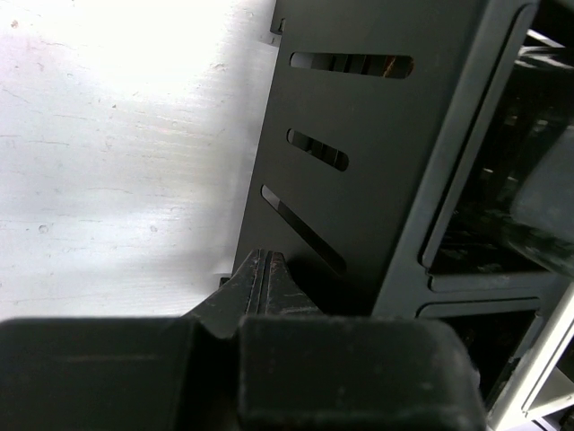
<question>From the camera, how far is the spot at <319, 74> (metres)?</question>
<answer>I'd estimate 0.134m.</answer>
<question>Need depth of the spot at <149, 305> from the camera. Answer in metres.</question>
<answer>I'd say 0.223m.</answer>
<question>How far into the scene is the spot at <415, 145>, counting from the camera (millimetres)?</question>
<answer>It's about 92mm away.</answer>
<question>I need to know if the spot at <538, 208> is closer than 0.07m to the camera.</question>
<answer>no</answer>
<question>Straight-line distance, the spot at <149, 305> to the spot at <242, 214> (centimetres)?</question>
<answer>That's roughly 8.3cm.</answer>
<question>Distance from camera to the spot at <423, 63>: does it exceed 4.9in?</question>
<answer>no</answer>
